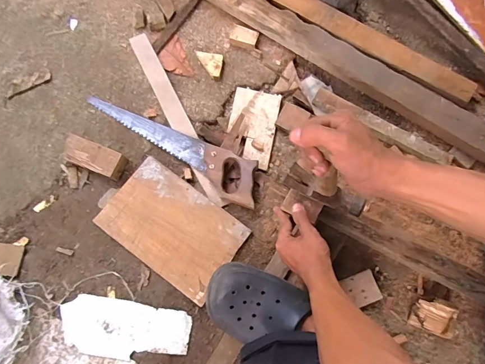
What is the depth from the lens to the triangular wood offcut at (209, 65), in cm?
79.4
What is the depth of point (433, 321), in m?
0.642
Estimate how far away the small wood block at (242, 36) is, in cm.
80.3
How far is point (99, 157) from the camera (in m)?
0.703
